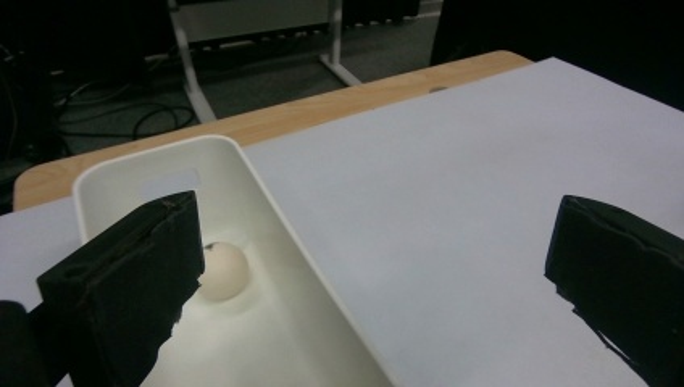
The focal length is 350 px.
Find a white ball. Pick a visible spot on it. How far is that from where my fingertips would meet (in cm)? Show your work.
Where the fingertips would meet: pixel (371, 217), depth ~ 11.4 cm
White ball: pixel (225, 279), depth ~ 24.3 cm
Ahead = object depth - fingertip depth = 24.3 - 11.4 = 12.9 cm
Right of the fingertips ~ -9.1 cm
Down from the fingertips ~ 5.2 cm
Distance = sqrt(ahead**2 + right**2 + down**2) = sqrt(12.9**2 + (-9.1)**2 + 5.2**2) = 16.6 cm
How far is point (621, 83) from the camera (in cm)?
89.6
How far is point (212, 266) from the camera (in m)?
0.238
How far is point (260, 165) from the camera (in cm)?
36.8
